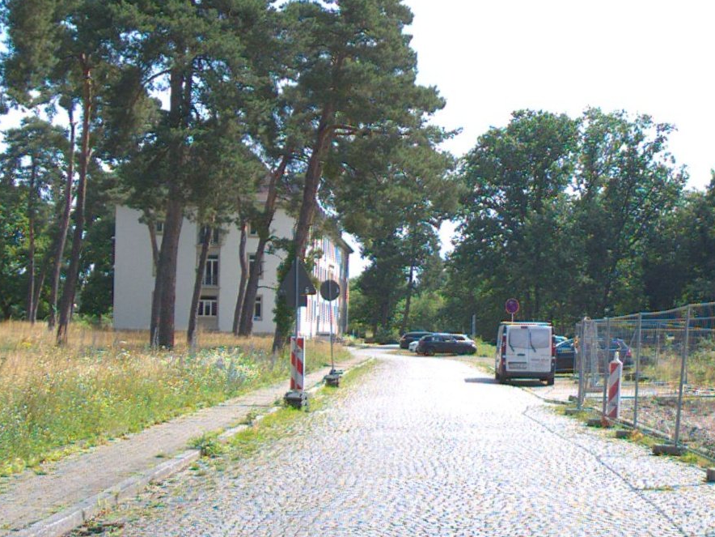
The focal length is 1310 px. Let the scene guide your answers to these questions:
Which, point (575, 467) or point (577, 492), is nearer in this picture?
point (577, 492)

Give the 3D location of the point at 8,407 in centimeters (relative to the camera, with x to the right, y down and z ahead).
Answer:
(-418, 159, 1585)

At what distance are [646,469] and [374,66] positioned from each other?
43511 millimetres

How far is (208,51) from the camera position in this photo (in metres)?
50.7

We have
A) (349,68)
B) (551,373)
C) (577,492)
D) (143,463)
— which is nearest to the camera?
(577,492)

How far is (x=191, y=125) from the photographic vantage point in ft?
165

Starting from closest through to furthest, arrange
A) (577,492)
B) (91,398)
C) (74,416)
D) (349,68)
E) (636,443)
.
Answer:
(577,492), (74,416), (91,398), (636,443), (349,68)

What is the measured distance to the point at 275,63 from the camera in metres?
56.0

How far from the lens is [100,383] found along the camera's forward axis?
19699 millimetres

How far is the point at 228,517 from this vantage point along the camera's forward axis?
424 inches

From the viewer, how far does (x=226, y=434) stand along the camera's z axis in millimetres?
19221

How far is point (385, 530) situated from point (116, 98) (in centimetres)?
4755

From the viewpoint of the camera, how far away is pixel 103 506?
11.4 metres

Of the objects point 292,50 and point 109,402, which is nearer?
point 109,402

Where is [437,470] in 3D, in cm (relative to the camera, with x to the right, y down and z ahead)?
(90, 215, 1446)

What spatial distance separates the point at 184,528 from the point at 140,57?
4141cm

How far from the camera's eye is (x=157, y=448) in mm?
16786

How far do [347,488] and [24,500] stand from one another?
3.09m

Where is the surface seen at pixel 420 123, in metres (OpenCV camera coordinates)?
(3.22, -7.05, 67.07)

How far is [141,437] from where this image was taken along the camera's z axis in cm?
1818

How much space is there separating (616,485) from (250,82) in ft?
130

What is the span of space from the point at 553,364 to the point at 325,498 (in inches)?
1256

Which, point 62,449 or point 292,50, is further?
point 292,50
